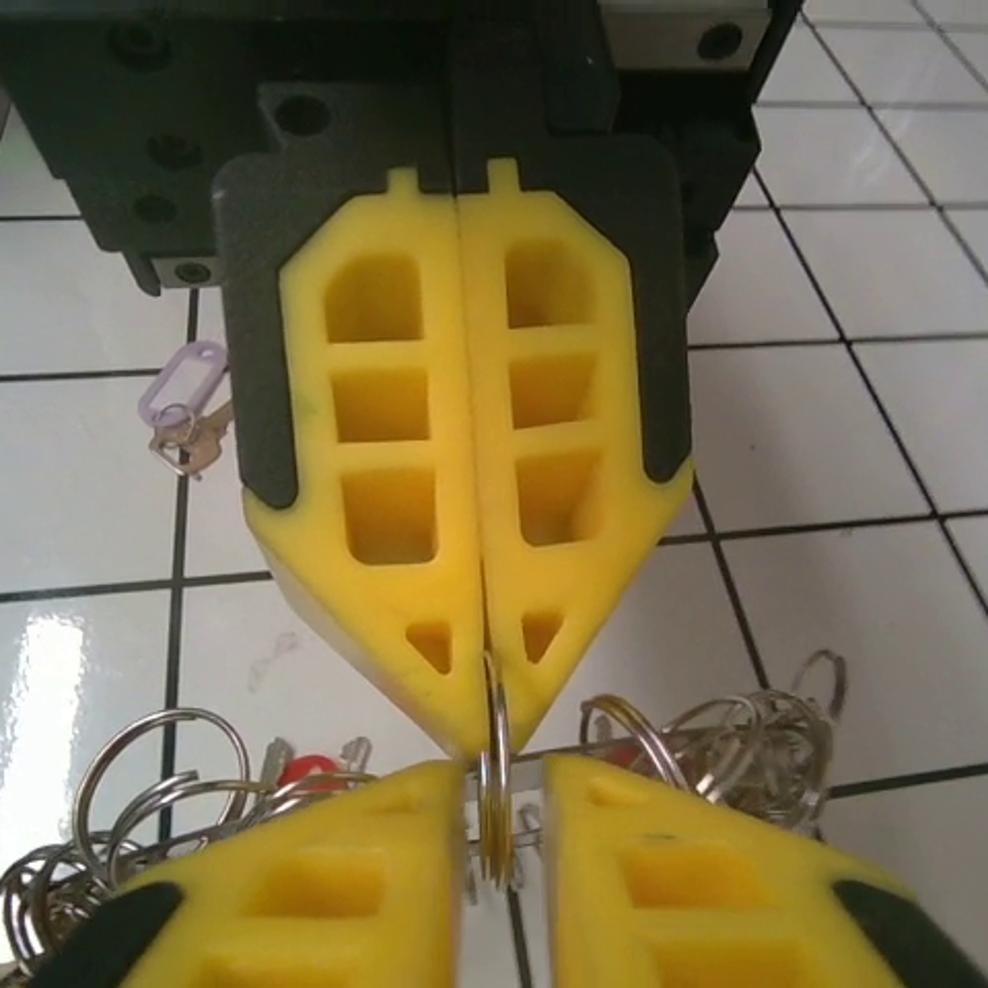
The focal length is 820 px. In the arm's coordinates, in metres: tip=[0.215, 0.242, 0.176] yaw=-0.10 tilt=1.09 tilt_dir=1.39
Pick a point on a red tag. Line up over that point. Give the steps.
Red tag: at (307, 768)
Where the gripper would land: (507, 802)
Offset right in the image ≈ -0.037 m
Offset up in the image ≈ 0.055 m
Image right, in the arm's axes = (cos(yaw), sin(yaw)) = (cos(-0.10), sin(-0.10)) = (0.995, -0.100)
Image up, in the arm's axes = (-sin(yaw), cos(yaw)) = (0.100, 0.995)
Move = offset right × image right + offset up × image up = -0.037 × (0.995, -0.100) + 0.055 × (0.100, 0.995) = (-0.031, 0.058) m
Goal = tip + move = (0.215, 0.242) + (-0.031, 0.058) = (0.184, 0.300) m
Distance to move = √((-0.031)² + 0.058²) = 0.066 m
Lined up before the move (within 0.02 m)? 0.066 ≥ 0.02, so no
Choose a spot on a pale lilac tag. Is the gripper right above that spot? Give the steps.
Pale lilac tag: at (186, 402)
Where the gripper would land: (507, 802)
Offset right in the image ≈ -0.101 m
Offset up in the image ≈ 0.197 m
Image right, in the arm's axes = (cos(yaw), sin(yaw)) = (cos(-0.10), sin(-0.10)) = (0.995, -0.100)
Image up, in the arm's axes = (-sin(yaw), cos(yaw)) = (0.100, 0.995)
Move = offset right × image right + offset up × image up = -0.101 × (0.995, -0.100) + 0.197 × (0.100, 0.995) = (-0.081, 0.206) m
Goal = tip + move = (0.215, 0.242) + (-0.081, 0.206) = (0.134, 0.448) m
Distance to move = √((-0.081)² + 0.206²) = 0.221 m
Lined up (within 0.02 m)? 0.221 ≥ 0.02, so no
